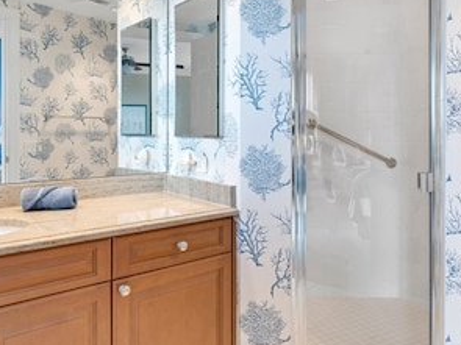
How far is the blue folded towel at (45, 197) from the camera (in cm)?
168.4
